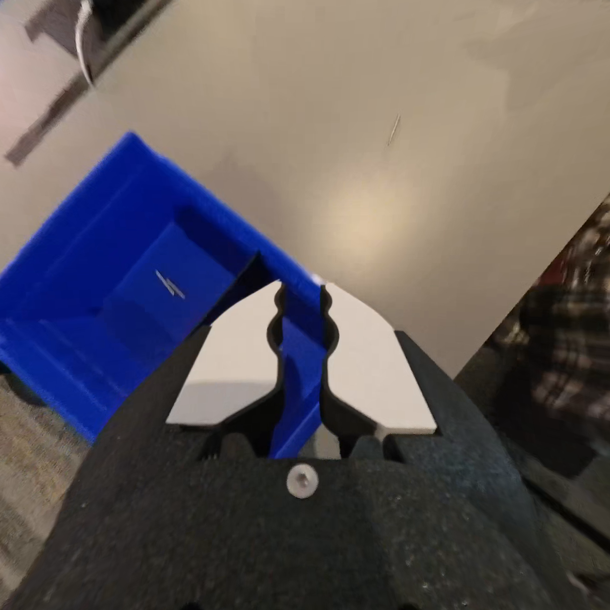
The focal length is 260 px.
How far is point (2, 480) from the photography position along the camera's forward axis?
1048 millimetres

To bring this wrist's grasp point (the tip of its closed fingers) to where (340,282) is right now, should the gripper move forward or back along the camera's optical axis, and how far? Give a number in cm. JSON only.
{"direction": "forward", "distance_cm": 16.3}

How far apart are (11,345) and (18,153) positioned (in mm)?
275

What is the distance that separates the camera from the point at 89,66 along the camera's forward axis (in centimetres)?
32.9

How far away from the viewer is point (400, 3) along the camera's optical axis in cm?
32.4

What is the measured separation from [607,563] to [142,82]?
6.353 ft

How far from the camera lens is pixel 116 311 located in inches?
12.11

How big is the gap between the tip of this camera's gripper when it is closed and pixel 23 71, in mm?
502

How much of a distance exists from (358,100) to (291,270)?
25.8 centimetres

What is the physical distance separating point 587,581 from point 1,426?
209.5cm

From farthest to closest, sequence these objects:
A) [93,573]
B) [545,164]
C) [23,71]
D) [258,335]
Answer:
[23,71] > [545,164] > [258,335] > [93,573]

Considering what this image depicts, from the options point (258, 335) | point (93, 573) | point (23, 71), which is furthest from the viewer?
point (23, 71)

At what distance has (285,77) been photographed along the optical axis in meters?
0.323

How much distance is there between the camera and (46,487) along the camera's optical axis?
1.042 m

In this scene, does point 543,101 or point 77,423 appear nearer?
point 77,423

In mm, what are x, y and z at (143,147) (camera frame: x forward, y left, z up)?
(226, 143, 139)

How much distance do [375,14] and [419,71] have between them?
0.307 feet

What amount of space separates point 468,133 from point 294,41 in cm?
24.7

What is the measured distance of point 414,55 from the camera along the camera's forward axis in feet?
1.050

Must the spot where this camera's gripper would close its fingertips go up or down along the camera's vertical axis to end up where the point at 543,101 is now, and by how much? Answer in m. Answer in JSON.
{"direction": "up", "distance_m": 0.238}

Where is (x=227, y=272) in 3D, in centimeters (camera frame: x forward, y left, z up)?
(30.7, 9.3, 3.9)

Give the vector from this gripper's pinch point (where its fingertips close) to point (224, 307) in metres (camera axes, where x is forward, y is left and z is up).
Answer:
(0.107, 0.078, -0.012)

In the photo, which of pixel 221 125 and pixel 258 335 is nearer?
pixel 258 335

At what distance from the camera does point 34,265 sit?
0.223 m

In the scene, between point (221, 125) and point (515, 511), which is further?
point (221, 125)

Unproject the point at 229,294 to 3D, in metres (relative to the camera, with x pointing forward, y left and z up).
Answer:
(0.241, 0.071, 0.009)

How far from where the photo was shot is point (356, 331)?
93 mm
